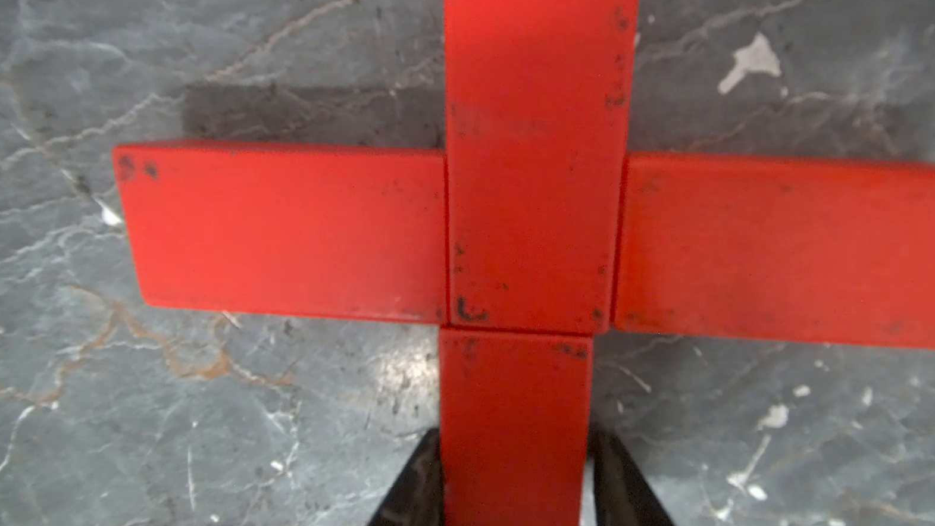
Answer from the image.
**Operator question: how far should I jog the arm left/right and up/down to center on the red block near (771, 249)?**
1.6 in to the right and 2.1 in up

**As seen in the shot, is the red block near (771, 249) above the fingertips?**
yes

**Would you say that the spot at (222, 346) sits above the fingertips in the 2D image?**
yes

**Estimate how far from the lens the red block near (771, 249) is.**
2.7 in

